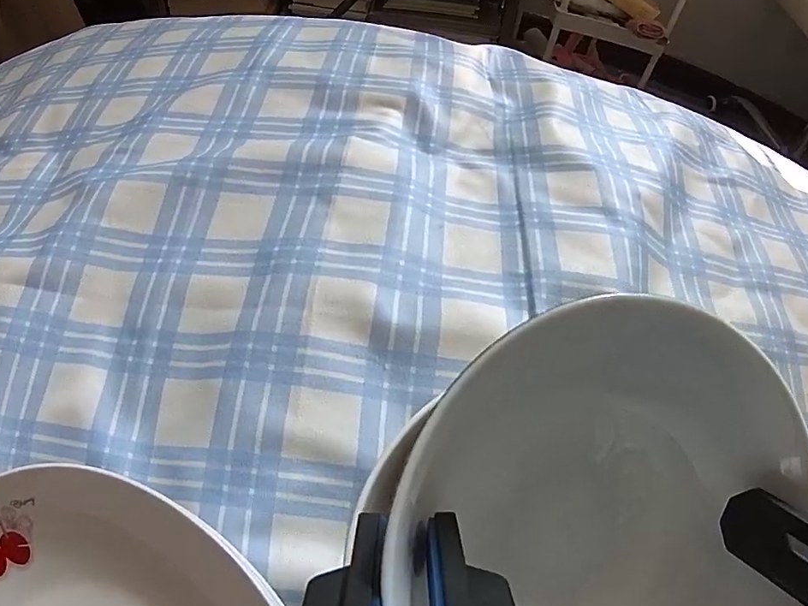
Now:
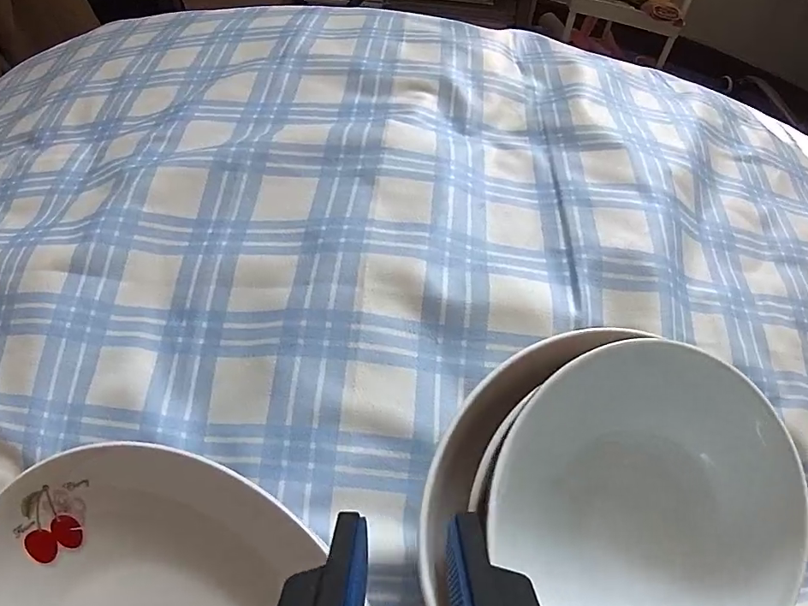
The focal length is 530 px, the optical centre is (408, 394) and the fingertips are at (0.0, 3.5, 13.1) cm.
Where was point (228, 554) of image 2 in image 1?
[165, 578]
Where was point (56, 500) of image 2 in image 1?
[4, 516]
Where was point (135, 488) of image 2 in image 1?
[77, 510]
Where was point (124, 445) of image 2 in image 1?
[68, 467]
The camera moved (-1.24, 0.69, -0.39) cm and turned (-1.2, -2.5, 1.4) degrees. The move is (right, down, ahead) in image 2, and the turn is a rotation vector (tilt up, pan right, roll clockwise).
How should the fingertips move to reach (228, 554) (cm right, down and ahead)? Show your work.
Match in image 1: (165, 578)
Lens distortion: too large to triangulate
Depth by eye ≈ 17.2 cm
Right of the camera ≈ -6.3 cm
Down from the camera ≈ 5.6 cm
Offset = (right, down, depth) − fingertips = (-6.3, 5.6, 17.2) − (0.0, 3.5, 13.1) = (-6.3, 2.1, 4.1) cm
Between the fingers? no
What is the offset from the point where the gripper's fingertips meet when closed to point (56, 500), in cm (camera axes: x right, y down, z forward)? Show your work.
Match in image 1: (4, 516)
Lens distortion: too large to triangulate
Depth by eye ≈ 16.7 cm
Right of the camera ≈ -13.4 cm
Down from the camera ≈ 4.0 cm
Offset = (right, down, depth) − fingertips = (-13.4, 4.0, 16.7) − (0.0, 3.5, 13.1) = (-13.4, 0.5, 3.6) cm
Between the fingers? no
